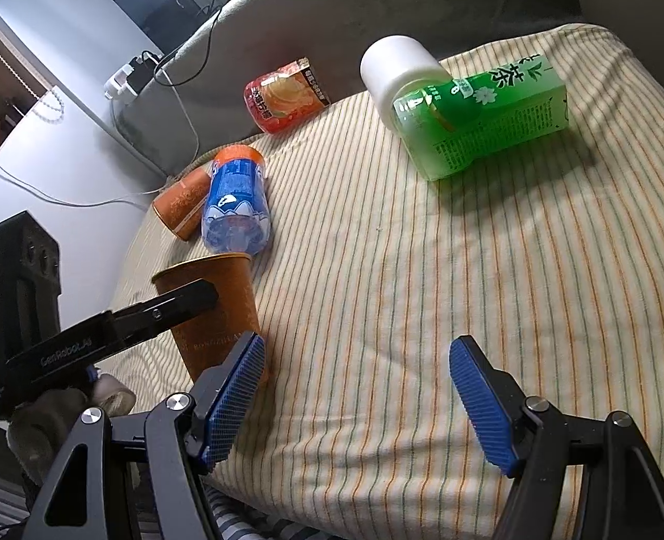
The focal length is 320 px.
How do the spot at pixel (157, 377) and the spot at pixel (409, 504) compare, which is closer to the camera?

the spot at pixel (409, 504)

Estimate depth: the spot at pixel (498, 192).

7.4 in

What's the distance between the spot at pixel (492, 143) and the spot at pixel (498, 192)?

1.3 in

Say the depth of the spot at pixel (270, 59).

15.1 in

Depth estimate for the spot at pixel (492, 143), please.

7.1 in

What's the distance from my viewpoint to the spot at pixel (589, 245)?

5.4 in

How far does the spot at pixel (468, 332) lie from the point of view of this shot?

6.3 in

